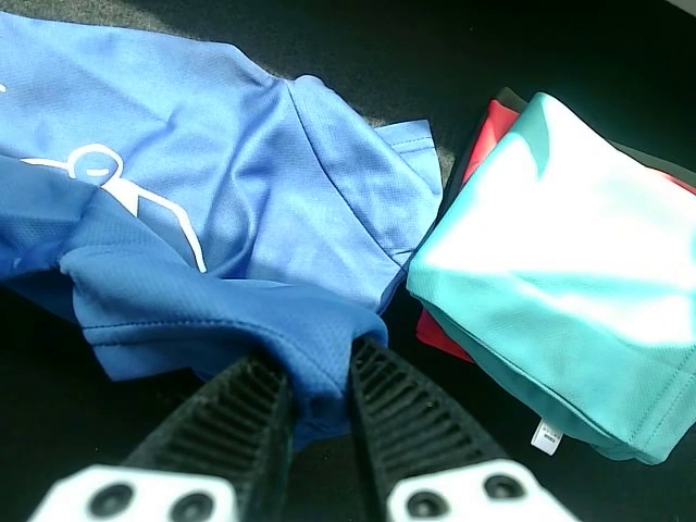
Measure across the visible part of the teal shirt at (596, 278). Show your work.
True span ≈ 14.6 cm
Opposite edges: (514, 396), (667, 178)
Span in the image = √((667 − 514)² + (396 − 178)²) = 266 px
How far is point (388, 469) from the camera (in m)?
0.09
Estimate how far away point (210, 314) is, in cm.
12.2
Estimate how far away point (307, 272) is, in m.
0.28
